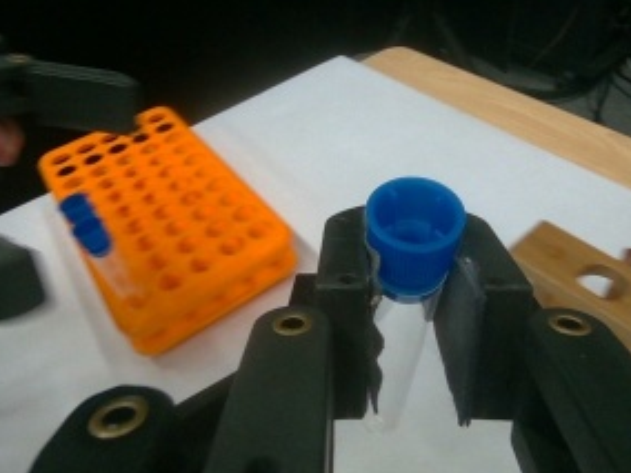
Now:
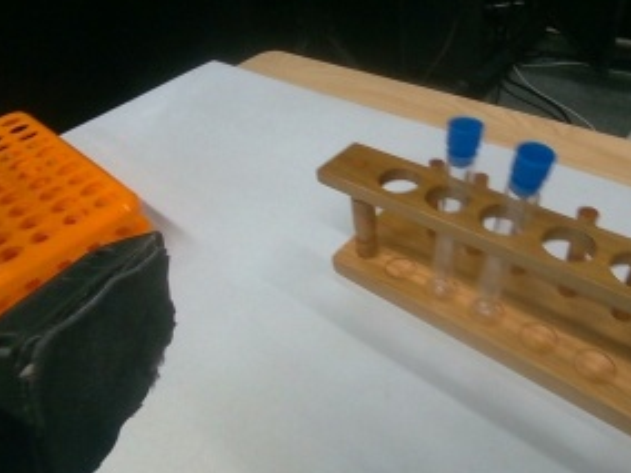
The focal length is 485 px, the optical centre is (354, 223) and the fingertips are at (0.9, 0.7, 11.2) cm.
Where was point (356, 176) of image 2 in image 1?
[552, 268]
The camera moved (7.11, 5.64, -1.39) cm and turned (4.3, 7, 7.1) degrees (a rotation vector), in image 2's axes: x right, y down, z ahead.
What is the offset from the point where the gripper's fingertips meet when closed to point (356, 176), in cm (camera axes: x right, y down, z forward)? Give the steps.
Match in image 1: (552, 268)
Lens distortion: small
Corrected for the turn = (552, 268) rotated by (-4.3, -7, -7.1) degrees = (493, 282)
Disparity in x = 493 - 356 = 137 px
Pixels from centre = 493 - 354 = 139 px
Depth = (focal length * move right - pixels from centre * move ahead) / disparity = (485 * 7.11 - 139 * (-1.39)) / 137 = (3448.35 - (-193.21)) / 137 = 3641.56 / 137 = 26.6 cm
Right of the camera = (x - centre x) * depth / focal length = (356 - 354) * 26.6 / 485 = 0.1 cm
Down from the camera = (y - centre y) * depth / focal length = (176 - 223) * 26.6 / 485 = -2.6 cm
Offset = (right, down, depth) - fingertips = (0.1, -2.6, 26.6) - (0.9, 0.7, 11.2) = (-0.8, -3.3, 15.4) cm
Between the fingers? no
